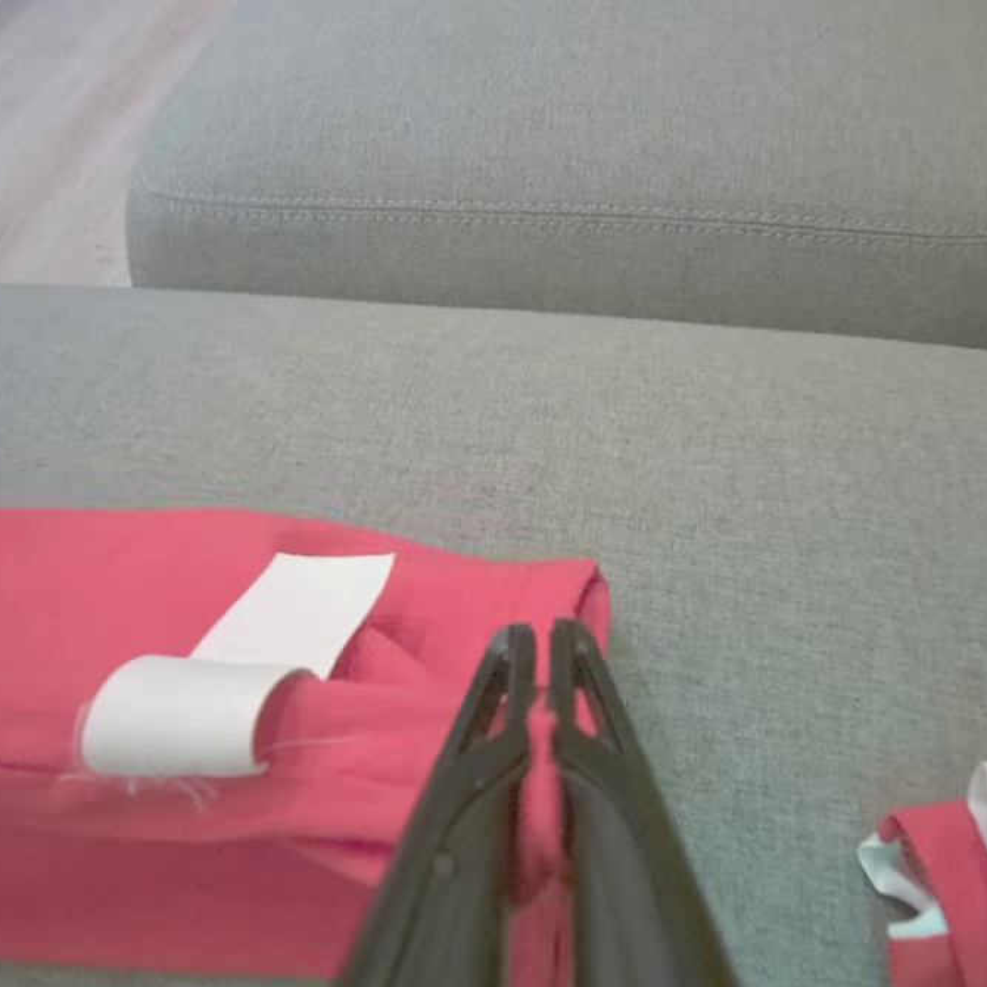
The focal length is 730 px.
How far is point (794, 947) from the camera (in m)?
0.15
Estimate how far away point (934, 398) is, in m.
0.25
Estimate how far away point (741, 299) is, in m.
0.37
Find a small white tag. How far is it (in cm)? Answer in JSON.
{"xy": [174, 709], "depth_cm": 9.6}
